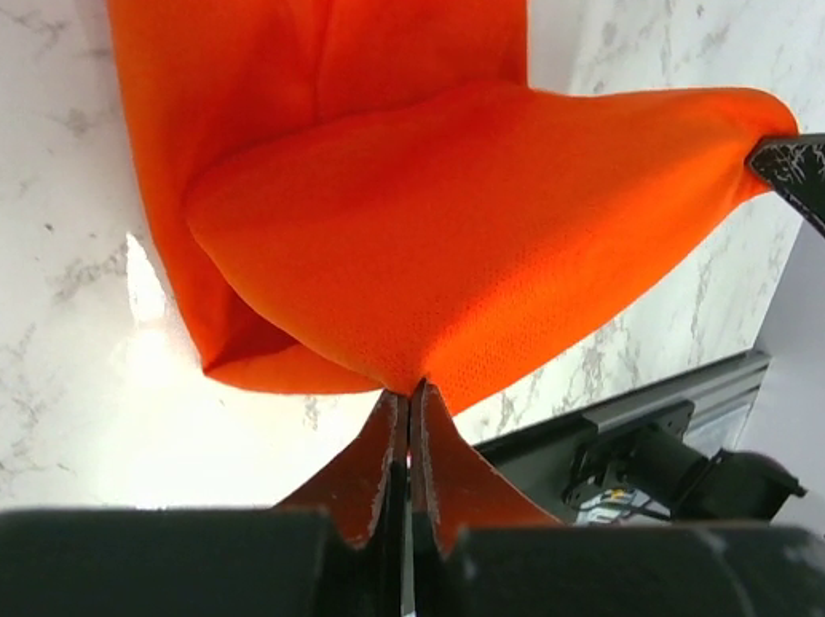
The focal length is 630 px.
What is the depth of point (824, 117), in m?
0.616
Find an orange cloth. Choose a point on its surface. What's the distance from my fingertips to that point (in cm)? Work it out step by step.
Where the fingertips would meet: at (408, 391), depth ≈ 14.9 cm
Orange cloth: at (380, 214), depth ≈ 19.3 cm
Forward = object depth - fingertip depth = 19.3 - 14.9 = 4.4 cm
Right of the fingertips ≈ -0.9 cm
Down from the fingertips ≈ -4.9 cm
Distance = sqrt(forward^2 + right^2 + down^2) = sqrt(4.4^2 + (-0.9)^2 + (-4.9)^2) = 6.6 cm
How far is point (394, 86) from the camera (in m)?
0.282
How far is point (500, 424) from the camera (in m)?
0.462
